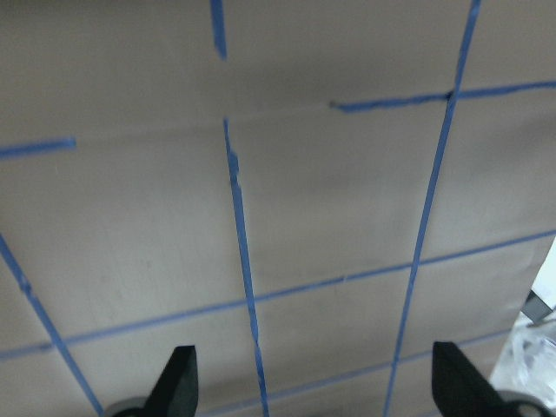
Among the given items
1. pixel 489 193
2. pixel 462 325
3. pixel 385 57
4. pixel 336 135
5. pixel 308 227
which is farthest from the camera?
pixel 462 325

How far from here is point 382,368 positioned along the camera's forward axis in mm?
723

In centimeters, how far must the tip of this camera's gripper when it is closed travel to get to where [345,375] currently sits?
60.1

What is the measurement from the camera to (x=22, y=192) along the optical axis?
37.5 centimetres

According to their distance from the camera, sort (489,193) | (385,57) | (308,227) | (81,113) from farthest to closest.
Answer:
(489,193), (308,227), (385,57), (81,113)

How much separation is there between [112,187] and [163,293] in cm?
15.8

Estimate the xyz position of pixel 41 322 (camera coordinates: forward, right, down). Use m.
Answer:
(0.471, -0.280, 0.132)

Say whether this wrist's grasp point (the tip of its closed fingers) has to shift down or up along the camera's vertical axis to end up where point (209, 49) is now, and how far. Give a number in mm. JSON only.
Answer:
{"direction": "up", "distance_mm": 194}

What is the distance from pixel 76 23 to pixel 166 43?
67 millimetres

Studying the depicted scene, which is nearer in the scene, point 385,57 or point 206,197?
point 385,57

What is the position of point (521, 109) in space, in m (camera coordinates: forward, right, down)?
(0.458, 0.275, -0.114)

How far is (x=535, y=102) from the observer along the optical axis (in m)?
0.457

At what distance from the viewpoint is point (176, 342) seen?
0.550 meters

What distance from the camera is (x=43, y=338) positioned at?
48.6 centimetres

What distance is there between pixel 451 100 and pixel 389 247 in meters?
0.203

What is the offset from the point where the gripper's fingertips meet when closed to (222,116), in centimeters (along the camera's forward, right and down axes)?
(21.8, -6.6, -14.5)

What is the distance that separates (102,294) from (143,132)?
0.214 m

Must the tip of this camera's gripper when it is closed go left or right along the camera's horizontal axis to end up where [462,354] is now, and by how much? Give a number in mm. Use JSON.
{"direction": "right", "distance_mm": 49}

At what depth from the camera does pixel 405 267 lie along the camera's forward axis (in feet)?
1.876

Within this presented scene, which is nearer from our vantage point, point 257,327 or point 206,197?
point 206,197

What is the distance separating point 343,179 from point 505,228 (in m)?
0.284

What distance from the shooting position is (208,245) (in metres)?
0.465

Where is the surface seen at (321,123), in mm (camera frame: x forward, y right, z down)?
(407, 41, -87)

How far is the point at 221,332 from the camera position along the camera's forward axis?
55.8cm

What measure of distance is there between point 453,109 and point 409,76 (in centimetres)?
7.3

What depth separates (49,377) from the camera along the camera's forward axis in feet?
1.733
